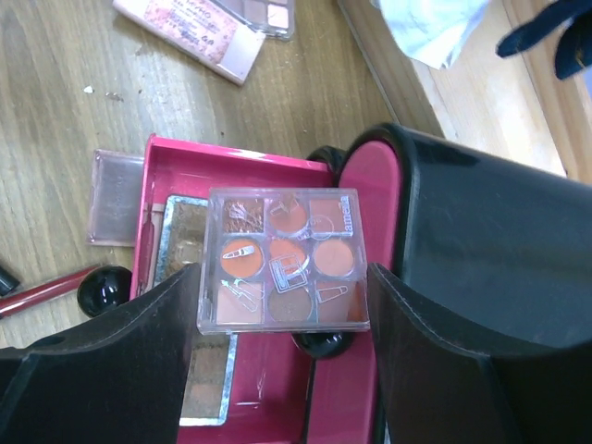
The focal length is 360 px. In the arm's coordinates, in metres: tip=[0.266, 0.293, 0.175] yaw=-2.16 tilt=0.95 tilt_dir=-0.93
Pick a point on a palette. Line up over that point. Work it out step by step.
Palette: pixel (284, 265)
Going straight down, the gripper lands at: (283, 271)
Offset right in the image ≈ 0.001 m
Offset up in the image ≈ 0.003 m
Image right, in the arm's axes = (cos(yaw), sin(yaw)) = (cos(-2.16), sin(-2.16)) = (-0.556, -0.831)
Image up, in the arm's axes = (-sin(yaw), cos(yaw)) = (0.831, -0.556)
Move = offset right * image right + offset up * image up = 0.001 * (-0.556, -0.831) + 0.003 * (0.831, -0.556) = (0.002, -0.002) m
New position = tip + move = (0.266, 0.293) + (0.002, -0.002) = (0.268, 0.291) m
Length of the move = sqrt(0.002^2 + (-0.002)^2) = 0.003 m
Lined up before the move (within 0.02 m)? 0.003 < 0.02, so yes
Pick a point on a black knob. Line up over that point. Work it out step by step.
Black knob: pixel (104, 290)
Going straight down, the gripper lands at: (283, 271)
Offset right in the image ≈ -0.069 m
Offset up in the image ≈ -0.014 m
Image right, in the arm's axes = (cos(yaw), sin(yaw)) = (cos(-2.16), sin(-2.16)) = (-0.556, -0.831)
Image up, in the arm's axes = (-sin(yaw), cos(yaw)) = (0.831, -0.556)
Move = offset right * image right + offset up * image up = -0.069 * (-0.556, -0.831) + (-0.014) * (0.831, -0.556) = (0.027, 0.065) m
New position = tip + move = (0.266, 0.293) + (0.027, 0.065) = (0.293, 0.358) m
Length of the move = sqrt(0.027^2 + 0.065^2) = 0.070 m
Lined up before the move (within 0.02 m)? 0.070 >= 0.02, so no
